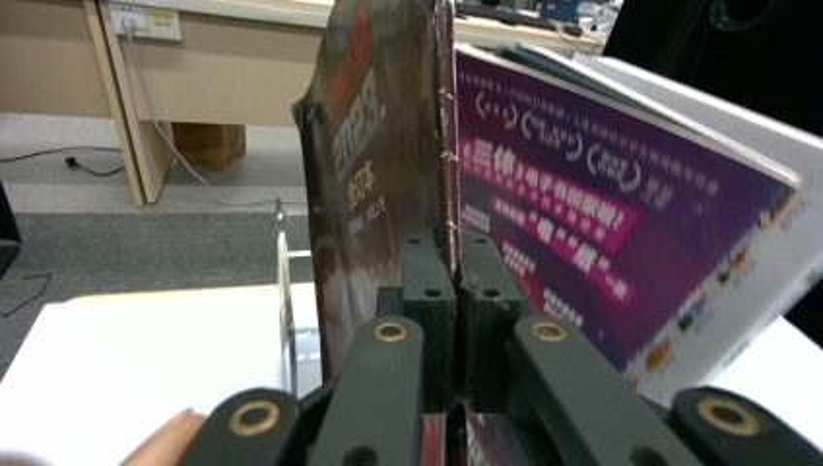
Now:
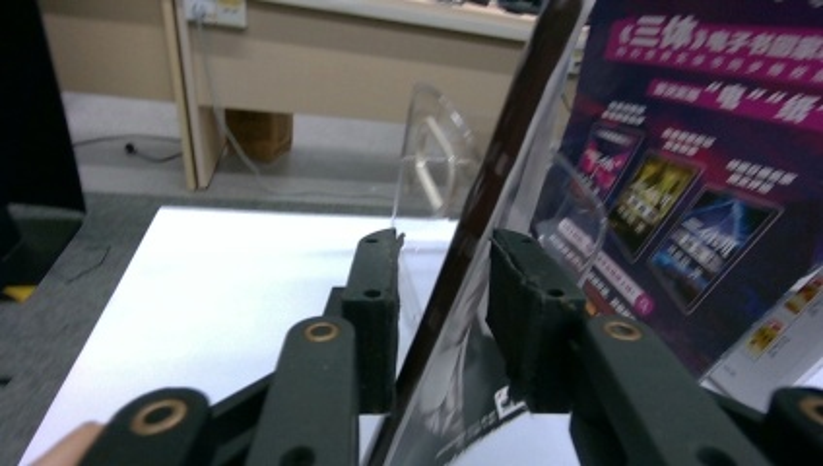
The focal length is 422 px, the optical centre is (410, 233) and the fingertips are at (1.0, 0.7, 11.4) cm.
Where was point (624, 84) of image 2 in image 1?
[472, 192]
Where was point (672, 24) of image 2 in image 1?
[499, 152]
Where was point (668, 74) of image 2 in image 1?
[502, 194]
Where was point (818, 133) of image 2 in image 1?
[597, 287]
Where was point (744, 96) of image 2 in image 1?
[553, 232]
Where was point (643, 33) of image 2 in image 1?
[479, 154]
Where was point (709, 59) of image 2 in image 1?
[528, 191]
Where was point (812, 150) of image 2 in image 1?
[592, 301]
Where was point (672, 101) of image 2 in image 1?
[507, 219]
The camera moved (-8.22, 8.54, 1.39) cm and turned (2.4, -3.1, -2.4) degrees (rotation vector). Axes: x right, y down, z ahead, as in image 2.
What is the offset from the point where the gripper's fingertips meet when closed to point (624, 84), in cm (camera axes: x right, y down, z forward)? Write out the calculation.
Match in image 1: (472, 192)
Lens distortion: small
Corrected for the turn = (472, 192) rotated by (-2.4, 3.1, 2.4) degrees = (497, 213)
Shift in y = 213 - 84 = 129 px
Pixels from centre = 213 - 233 = -20 px
Depth = (focal length × move down - pixels from centre × move ahead) / shift = (422 × 8.54 - (-20) × 1.39) / 129 = (3603.88 - (-27.8)) / 129 = 3631.68 / 129 = 28.2 cm
Right of the camera = (x - centre x) × depth / focal length = (624 - 410) × 28.2 / 422 = 14.3 cm
Down from the camera = (y - centre y) × depth / focal length = (84 - 233) × 28.2 / 422 = -10.0 cm
From the fingertips = (right, down, depth) - fingertips = (14.3, -10.0, 28.2) - (1.0, 0.7, 11.4) = (13.3, -10.7, 16.8) cm
Between the fingers? no
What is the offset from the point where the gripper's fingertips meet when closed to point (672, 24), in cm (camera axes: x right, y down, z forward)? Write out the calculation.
Match in image 1: (499, 152)
Lens distortion: small
Corrected for the turn = (499, 152) rotated by (-2.4, 3.1, 2.4) degrees = (525, 174)
Shift in y = 174 - 24 = 150 px
Pixels from centre = 174 - 233 = -59 px
Depth = (focal length × move down - pixels from centre × move ahead) / shift = (422 × 8.54 - (-59) × 1.39) / 150 = (3603.88 - (-82.01)) / 150 = 3685.89 / 150 = 24.6 cm
Right of the camera ≈ 15.5 cm
Down from the camera ≈ -12.4 cm
From the fingertips = (right, down, depth) - fingertips = (15.5, -12.4, 24.6) - (1.0, 0.7, 11.4) = (14.5, -13.1, 13.2) cm
Between the fingers? no
